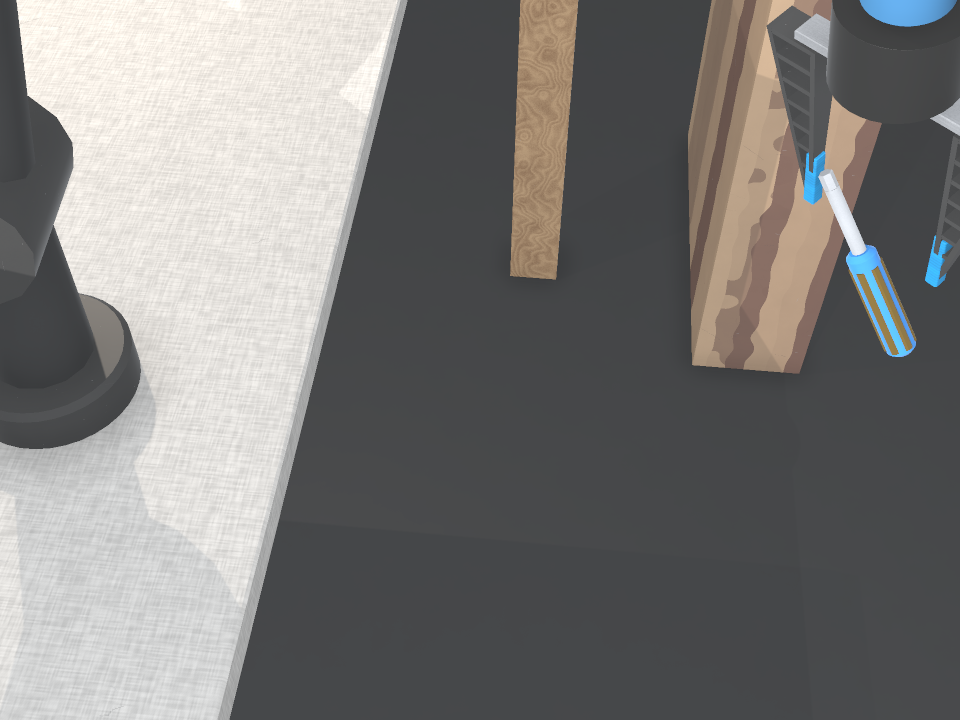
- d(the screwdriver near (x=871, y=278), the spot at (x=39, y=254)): 46.4 centimetres.
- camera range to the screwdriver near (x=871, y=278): 68.8 centimetres.
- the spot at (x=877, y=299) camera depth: 69.5 centimetres.
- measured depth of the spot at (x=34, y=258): 62.7 centimetres.
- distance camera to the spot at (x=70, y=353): 72.5 centimetres.
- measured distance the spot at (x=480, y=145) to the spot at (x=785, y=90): 163.9 centimetres.
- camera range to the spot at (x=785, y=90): 63.1 centimetres.
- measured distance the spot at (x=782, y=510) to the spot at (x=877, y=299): 107.4 centimetres.
